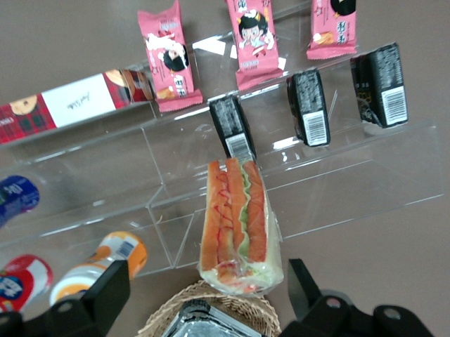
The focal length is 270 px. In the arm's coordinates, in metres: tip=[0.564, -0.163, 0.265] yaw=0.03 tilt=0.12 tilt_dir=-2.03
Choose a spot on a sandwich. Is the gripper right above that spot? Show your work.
Sandwich: pixel (236, 221)
Where the gripper would land: (217, 229)
Gap right in the picture ~ 0.013 m
Gap up in the picture ~ 0.005 m
Picture right, in the arm's axes = (cos(yaw), sin(yaw)) = (cos(0.03), sin(0.03)) = (1.000, 0.030)
Picture up, in the arm's axes = (-sin(yaw), cos(yaw)) = (-0.030, 1.000)
Move = gap right * picture right + gap up * picture up = 0.013 * (1.000, 0.030) + 0.005 * (-0.030, 1.000) = (0.013, 0.005) m
New position = tip + move = (0.564, -0.163) + (0.013, 0.005) = (0.577, -0.158) m
Distance to move = sqrt(0.013**2 + 0.005**2) = 0.014 m
Lined up (within 0.02 m)? 0.014 < 0.02, so yes
